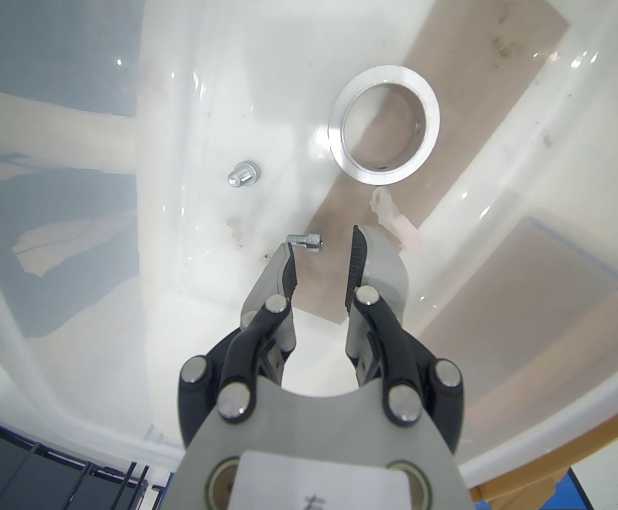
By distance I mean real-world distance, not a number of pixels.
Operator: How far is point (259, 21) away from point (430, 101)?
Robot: 8.2 cm
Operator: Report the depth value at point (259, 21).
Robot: 9.3 cm
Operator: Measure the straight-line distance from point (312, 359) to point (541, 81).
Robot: 24.4 cm
